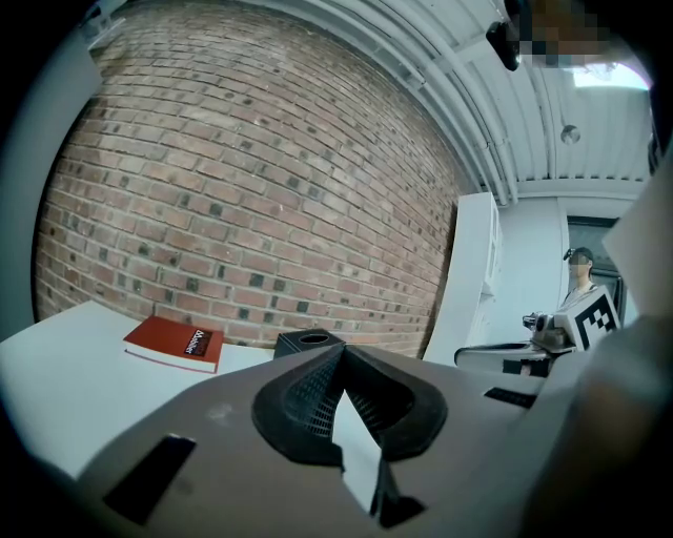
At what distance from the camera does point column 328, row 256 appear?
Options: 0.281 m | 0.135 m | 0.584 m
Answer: 0.584 m
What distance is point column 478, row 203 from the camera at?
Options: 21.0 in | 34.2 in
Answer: 34.2 in
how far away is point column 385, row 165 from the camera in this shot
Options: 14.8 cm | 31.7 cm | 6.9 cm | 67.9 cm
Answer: 67.9 cm
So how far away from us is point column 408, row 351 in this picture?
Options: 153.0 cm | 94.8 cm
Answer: 94.8 cm
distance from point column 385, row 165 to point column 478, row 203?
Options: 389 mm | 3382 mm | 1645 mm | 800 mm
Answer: 800 mm
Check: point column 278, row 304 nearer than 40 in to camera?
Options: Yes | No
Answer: Yes
